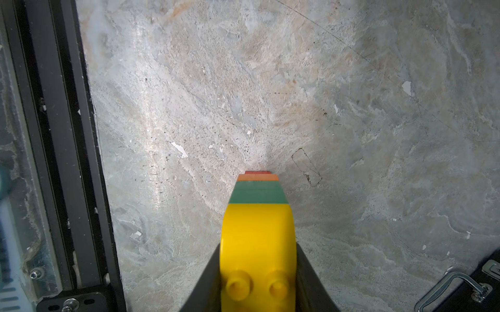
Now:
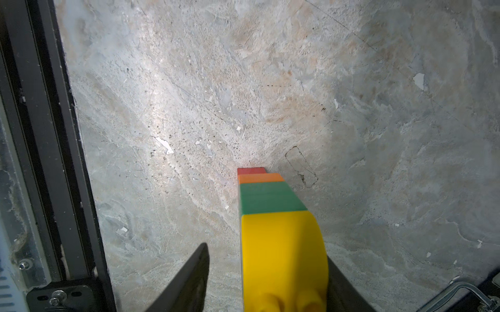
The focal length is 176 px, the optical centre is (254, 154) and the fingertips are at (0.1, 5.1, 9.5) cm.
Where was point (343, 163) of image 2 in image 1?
[344, 163]
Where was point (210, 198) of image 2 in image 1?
[222, 199]
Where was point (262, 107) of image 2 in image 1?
[270, 112]
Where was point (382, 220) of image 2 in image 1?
[381, 215]
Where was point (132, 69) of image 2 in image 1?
[150, 79]
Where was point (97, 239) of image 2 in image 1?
[110, 244]
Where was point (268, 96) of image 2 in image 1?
[275, 102]
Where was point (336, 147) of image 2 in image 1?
[337, 148]
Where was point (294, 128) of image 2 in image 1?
[299, 131]
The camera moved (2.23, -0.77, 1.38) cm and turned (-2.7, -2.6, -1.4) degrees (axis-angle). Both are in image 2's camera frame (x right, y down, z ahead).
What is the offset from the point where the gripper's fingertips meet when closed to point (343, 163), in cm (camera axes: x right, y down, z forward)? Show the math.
Match in image 1: (344, 163)
Lens distortion: small
Without the rotation = (344, 163) rotated by (2.7, 2.6, 1.4) degrees = (354, 157)
Shift in x = 354 - 343 = 11 px
Pixels from centre = 354 - 254 = 100 px
Depth = (focal length * move right - pixels from centre * move ahead) / shift = (176 * 2.23 - 100 * 1.38) / 11 = (392.48 - 138) / 11 = 254.48 / 11 = 23.1 cm
Right of the camera = (x - centre x) * depth / focal length = (343 - 254) * 23.1 / 176 = 11.7 cm
Down from the camera = (y - centre y) * depth / focal length = (163 - 154) * 23.1 / 176 = 1.2 cm
Offset = (right, down, depth) - fingertips = (11.7, 1.2, 23.1) - (0.1, 5.1, 9.5) = (11.6, -3.9, 13.6) cm
Between the fingers? no
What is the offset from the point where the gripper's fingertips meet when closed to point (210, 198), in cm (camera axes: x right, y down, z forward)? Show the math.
Match in image 1: (222, 199)
Lens distortion: small
Without the rotation = (222, 199) rotated by (2.7, 2.6, 1.4) degrees = (230, 189)
Shift in x = 230 - 210 = 20 px
Pixels from centre = 230 - 254 = -24 px
Depth = (focal length * move right - pixels from centre * move ahead) / shift = (176 * 2.23 - (-24) * 1.38) / 20 = (392.48 - (-33.12)) / 20 = 425.6 / 20 = 21.3 cm
Right of the camera ~ -5.2 cm
Down from the camera ~ 5.0 cm
Offset = (right, down, depth) - fingertips = (-5.2, 5.0, 21.3) - (0.1, 5.1, 9.5) = (-5.3, -0.1, 11.8) cm
Between the fingers? no
